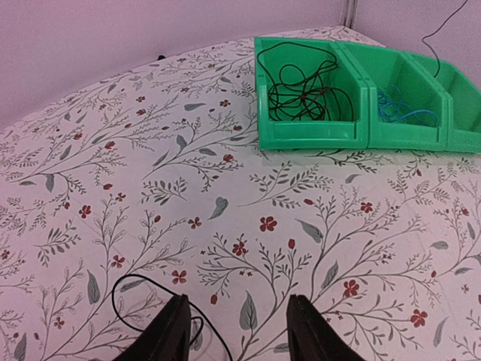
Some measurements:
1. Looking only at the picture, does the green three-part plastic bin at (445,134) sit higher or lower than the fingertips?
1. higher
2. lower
1
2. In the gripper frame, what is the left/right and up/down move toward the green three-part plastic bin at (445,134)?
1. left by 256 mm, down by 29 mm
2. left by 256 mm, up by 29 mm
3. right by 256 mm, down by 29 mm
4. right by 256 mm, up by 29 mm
4
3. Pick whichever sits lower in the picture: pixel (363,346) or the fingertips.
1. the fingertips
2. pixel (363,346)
2
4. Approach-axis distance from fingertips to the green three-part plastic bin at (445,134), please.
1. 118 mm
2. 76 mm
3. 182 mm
3
